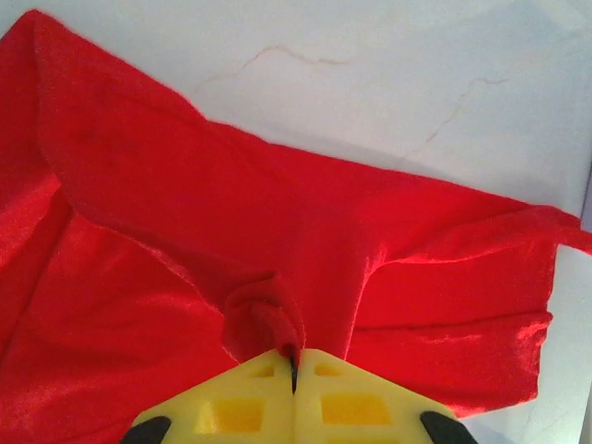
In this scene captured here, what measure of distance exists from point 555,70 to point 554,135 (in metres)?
0.077

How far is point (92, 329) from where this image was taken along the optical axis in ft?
0.764

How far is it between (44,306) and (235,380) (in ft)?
0.631

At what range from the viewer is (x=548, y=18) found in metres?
0.467

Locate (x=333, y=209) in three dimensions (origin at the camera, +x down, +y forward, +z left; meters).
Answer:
(-0.010, 0.316, -0.029)

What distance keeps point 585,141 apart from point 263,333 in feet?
2.030

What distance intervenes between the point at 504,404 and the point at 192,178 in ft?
1.598

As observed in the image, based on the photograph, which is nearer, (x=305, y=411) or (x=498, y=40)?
(x=305, y=411)

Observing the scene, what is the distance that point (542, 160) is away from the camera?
49.8 centimetres

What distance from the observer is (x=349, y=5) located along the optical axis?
1.028 ft

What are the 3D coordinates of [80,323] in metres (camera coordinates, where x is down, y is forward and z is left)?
(0.059, 0.229, 0.125)

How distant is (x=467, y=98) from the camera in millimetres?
406

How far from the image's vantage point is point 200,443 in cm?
5.9

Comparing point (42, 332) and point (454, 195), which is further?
point (454, 195)

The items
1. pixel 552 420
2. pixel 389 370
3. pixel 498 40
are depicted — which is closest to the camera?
pixel 389 370

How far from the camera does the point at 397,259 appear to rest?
0.364 metres

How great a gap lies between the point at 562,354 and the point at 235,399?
688mm

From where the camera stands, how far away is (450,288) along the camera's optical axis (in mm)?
423

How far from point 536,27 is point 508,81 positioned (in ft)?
0.260

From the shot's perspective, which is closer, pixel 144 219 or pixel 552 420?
pixel 144 219

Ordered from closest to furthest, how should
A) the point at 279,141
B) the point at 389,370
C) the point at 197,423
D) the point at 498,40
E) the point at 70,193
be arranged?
the point at 197,423
the point at 70,193
the point at 279,141
the point at 389,370
the point at 498,40

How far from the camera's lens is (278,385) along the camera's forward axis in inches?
2.91

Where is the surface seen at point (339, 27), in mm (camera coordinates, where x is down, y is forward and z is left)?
(-151, 311, -34)
